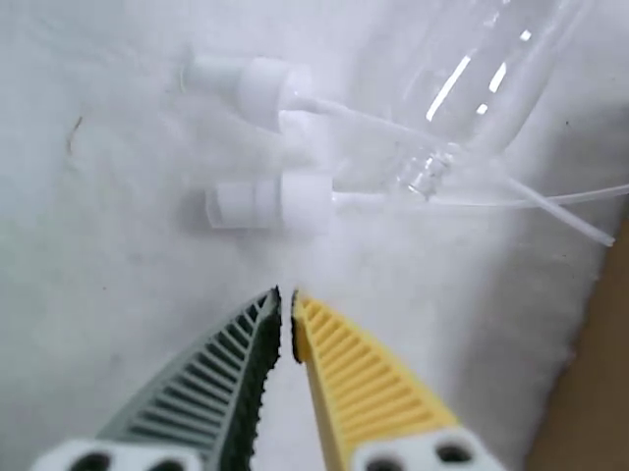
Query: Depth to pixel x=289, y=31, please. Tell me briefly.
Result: The camera is 159 millimeters from pixel x=289, y=31.
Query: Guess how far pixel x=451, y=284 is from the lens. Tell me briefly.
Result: 157 millimeters.
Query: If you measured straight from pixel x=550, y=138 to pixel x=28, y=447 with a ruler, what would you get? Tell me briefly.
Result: Approximately 213 millimeters.
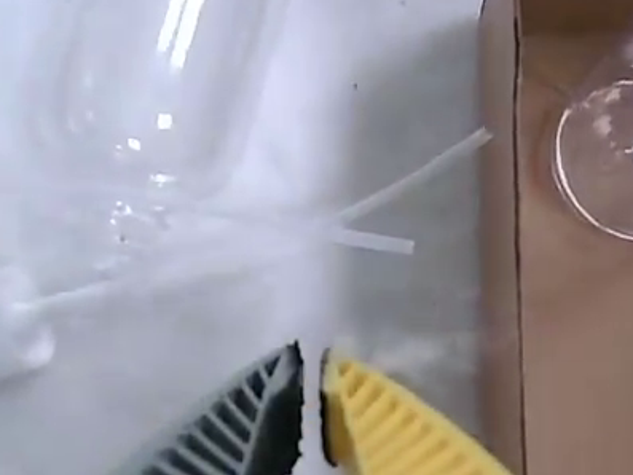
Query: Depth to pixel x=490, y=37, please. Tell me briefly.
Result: The camera is 153 millimeters from pixel x=490, y=37.
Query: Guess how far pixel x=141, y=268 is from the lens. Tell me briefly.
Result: 167 millimeters.
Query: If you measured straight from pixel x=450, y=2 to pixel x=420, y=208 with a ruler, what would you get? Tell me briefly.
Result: Approximately 50 millimeters.
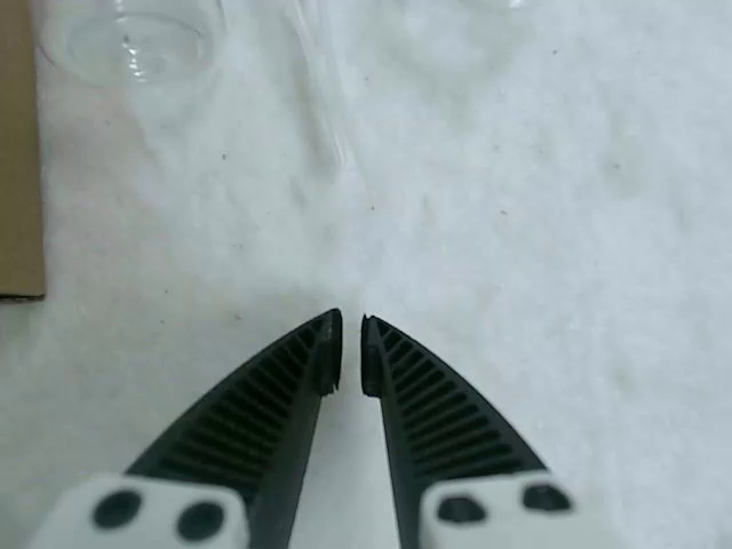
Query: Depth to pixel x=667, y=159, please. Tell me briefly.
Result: The camera is 221 millimeters from pixel x=667, y=159.
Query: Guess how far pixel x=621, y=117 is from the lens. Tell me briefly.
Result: 220 millimeters.
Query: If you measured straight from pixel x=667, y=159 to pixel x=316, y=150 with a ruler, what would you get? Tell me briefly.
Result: Approximately 149 millimeters.
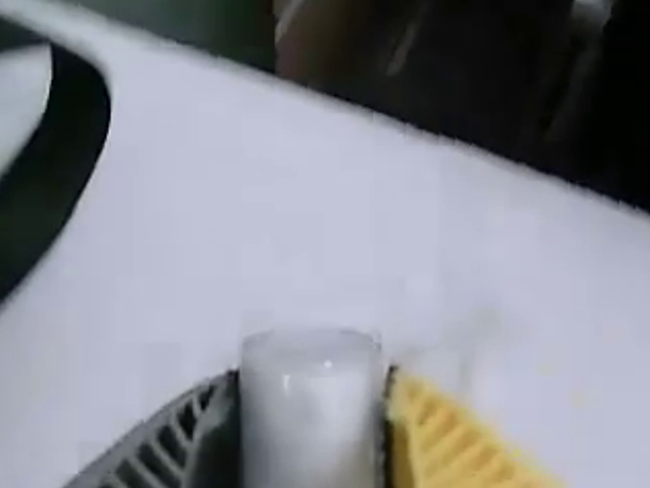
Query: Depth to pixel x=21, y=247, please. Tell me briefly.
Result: The camera is 395 millimeters from pixel x=21, y=247.
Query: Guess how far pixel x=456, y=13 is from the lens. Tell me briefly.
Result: 1554 millimeters.
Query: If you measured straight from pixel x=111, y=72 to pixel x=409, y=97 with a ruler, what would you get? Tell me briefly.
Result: Approximately 1070 millimeters.
